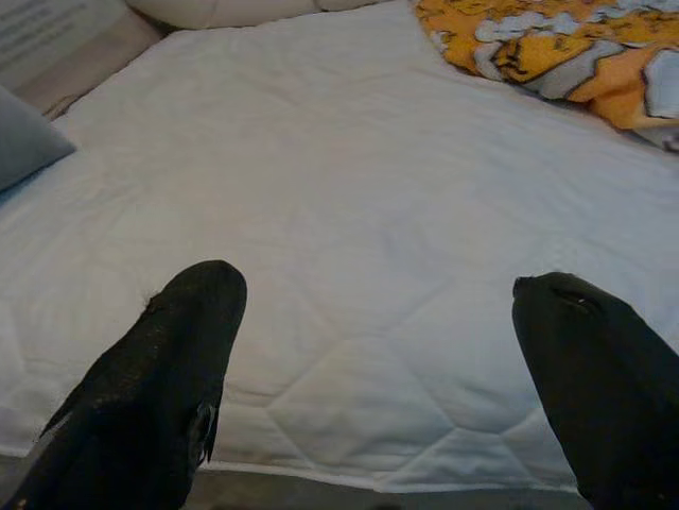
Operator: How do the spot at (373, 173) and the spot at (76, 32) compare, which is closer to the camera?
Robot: spot at (373, 173)
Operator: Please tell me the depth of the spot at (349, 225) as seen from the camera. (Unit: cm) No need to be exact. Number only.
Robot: 45
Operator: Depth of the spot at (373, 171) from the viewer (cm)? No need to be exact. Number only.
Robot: 52
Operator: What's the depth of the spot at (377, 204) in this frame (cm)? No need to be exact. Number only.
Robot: 47
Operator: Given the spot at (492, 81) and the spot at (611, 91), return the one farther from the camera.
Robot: spot at (492, 81)
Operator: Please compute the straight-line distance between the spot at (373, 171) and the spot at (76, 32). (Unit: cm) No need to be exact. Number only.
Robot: 85
